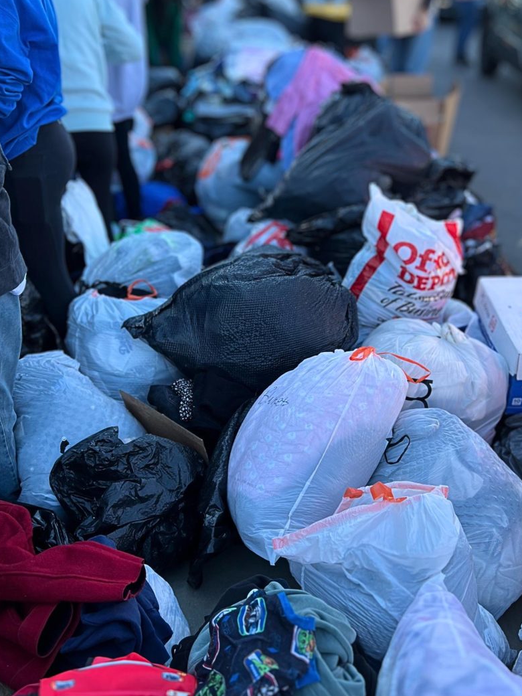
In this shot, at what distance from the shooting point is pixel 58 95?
96.3 inches

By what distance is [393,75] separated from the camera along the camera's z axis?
612 centimetres

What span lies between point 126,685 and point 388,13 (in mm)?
5793

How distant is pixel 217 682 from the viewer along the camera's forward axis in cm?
133

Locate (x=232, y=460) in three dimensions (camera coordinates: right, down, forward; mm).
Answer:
(-85, 334, 2100)

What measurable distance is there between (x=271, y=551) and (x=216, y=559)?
14.9 inches

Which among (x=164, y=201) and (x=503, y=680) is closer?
(x=503, y=680)

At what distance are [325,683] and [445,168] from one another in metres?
2.82

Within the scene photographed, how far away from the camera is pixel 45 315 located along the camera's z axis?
9.01 ft

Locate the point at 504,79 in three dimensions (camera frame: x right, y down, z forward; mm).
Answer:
(3035, -3352, 8656)

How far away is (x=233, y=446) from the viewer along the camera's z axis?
7.05 ft

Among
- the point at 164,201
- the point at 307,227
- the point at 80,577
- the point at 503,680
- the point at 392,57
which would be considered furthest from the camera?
the point at 392,57

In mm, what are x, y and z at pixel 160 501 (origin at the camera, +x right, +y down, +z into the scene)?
(-289, 444, 2038)

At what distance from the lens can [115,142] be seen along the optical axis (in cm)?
339

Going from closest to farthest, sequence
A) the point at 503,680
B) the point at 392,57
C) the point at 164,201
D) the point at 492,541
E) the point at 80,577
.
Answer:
1. the point at 503,680
2. the point at 80,577
3. the point at 492,541
4. the point at 164,201
5. the point at 392,57

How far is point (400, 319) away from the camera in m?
2.55

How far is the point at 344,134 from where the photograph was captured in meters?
3.31

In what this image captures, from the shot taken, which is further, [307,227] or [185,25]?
[185,25]

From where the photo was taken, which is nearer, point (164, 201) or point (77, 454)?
point (77, 454)

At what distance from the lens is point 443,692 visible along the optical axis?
1.19m

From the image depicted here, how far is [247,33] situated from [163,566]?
261 inches

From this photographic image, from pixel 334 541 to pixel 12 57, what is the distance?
162cm

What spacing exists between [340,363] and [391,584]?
685 mm
